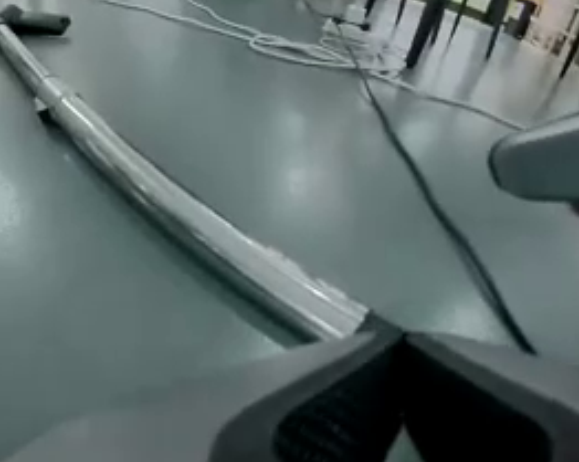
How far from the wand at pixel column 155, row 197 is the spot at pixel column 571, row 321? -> 14.3 in
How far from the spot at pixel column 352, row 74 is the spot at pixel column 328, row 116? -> 8.1 in
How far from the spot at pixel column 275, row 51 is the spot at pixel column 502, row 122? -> 18.9 in
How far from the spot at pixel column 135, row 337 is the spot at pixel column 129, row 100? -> 12.6 in
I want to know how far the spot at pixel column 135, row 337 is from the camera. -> 8.3 in
